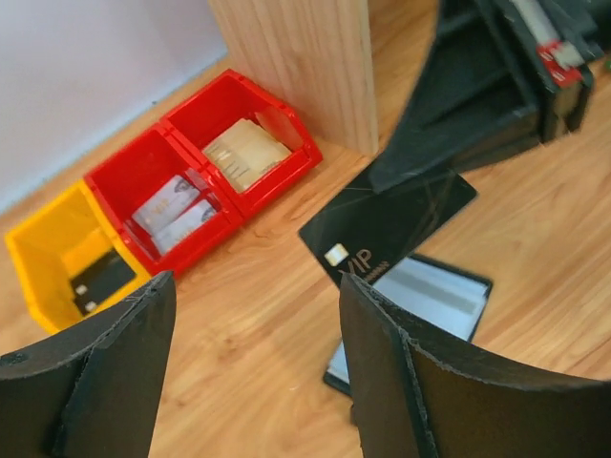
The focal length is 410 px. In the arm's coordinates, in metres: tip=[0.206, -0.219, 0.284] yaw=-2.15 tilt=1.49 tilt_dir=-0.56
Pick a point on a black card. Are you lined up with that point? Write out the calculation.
Black card: pixel (101, 280)
Going straight down, the gripper lands at: (337, 419)
Offset right in the image ≈ -0.279 m
Offset up in the image ≈ 0.175 m
Image right, in the arm's axes = (cos(yaw), sin(yaw)) = (cos(-2.15), sin(-2.15)) = (-0.547, -0.837)
Image up, in the arm's axes = (-sin(yaw), cos(yaw)) = (0.837, -0.547)
Move = offset right × image right + offset up × image up = -0.279 × (-0.547, -0.837) + 0.175 × (0.837, -0.547) = (0.299, 0.138) m
New position = tip + move = (0.206, -0.219) + (0.299, 0.138) = (0.505, -0.081) m
Distance to move = √(0.299² + 0.138²) = 0.329 m
Lined up (within 0.02 m)? 0.329 ≥ 0.02, so no
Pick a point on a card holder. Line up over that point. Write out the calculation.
Card holder: pixel (432, 298)
Going straight down, the gripper lands at: (337, 419)
Offset right in the image ≈ 0.101 m
Offset up in the image ≈ 0.100 m
Image right, in the arm's axes = (cos(yaw), sin(yaw)) = (cos(-2.15), sin(-2.15)) = (-0.547, -0.837)
Image up, in the arm's axes = (-sin(yaw), cos(yaw)) = (0.837, -0.547)
Move = offset right × image right + offset up × image up = 0.101 × (-0.547, -0.837) + 0.100 × (0.837, -0.547) = (0.028, -0.139) m
New position = tip + move = (0.206, -0.219) + (0.028, -0.139) = (0.234, -0.358) m
Distance to move = √(0.028² + (-0.139)²) = 0.142 m
Lined up before the move (within 0.02 m)? 0.142 ≥ 0.02, so no
